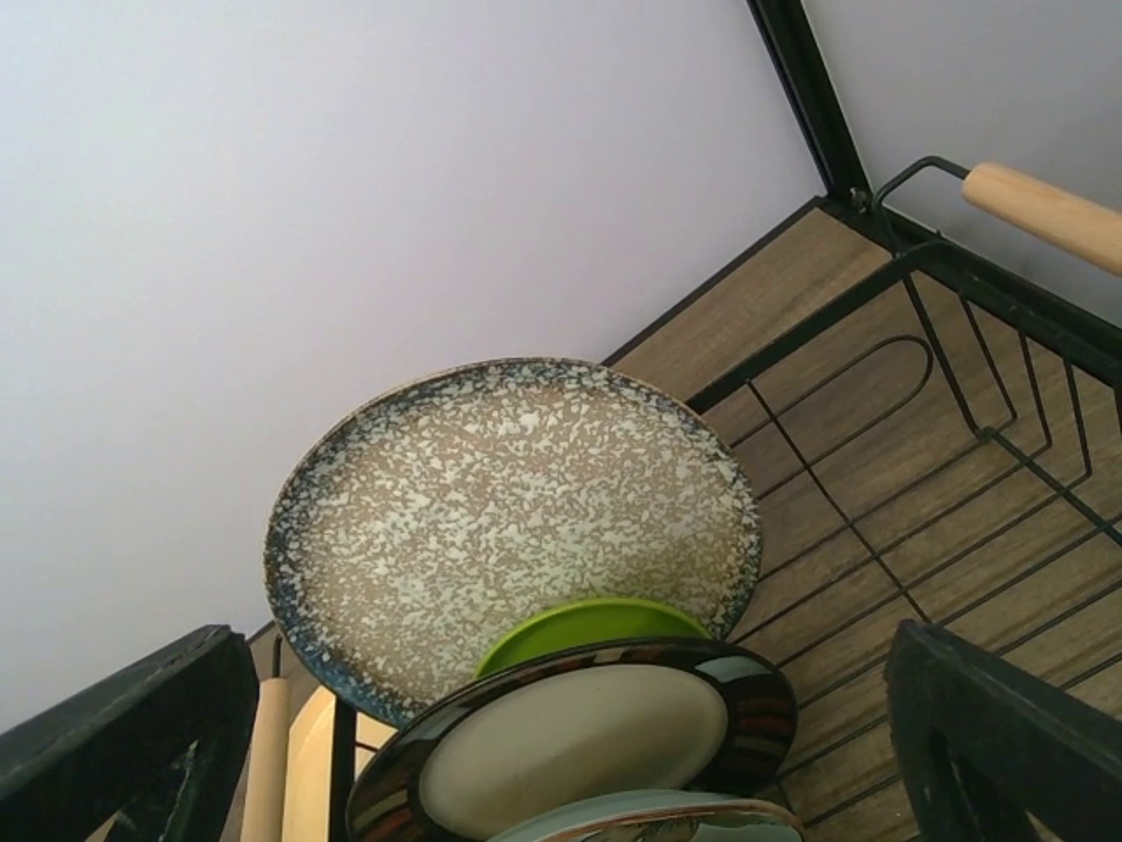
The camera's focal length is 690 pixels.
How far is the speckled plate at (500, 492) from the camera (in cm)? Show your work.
True span ≈ 25.8 cm
Edge pixels: (269, 591), (735, 462)
Span in the image = √((735 − 269)² + (591 − 462)²) = 484 px
Distance from the camera = focal length × true span ÷ span in the image = 690 × 25.8 ÷ 484 = 36.8 cm
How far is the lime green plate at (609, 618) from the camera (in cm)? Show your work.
True span ≈ 10.4 cm
Edge pixels: (497, 644), (683, 612)
Span in the image = √((683 − 497)² + (644 − 612)²) = 189 px
Distance from the camera = focal length × true span ÷ span in the image = 690 × 10.4 ÷ 189 = 38.0 cm
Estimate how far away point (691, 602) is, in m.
0.425
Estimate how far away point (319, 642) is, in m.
0.393
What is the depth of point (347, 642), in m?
0.402
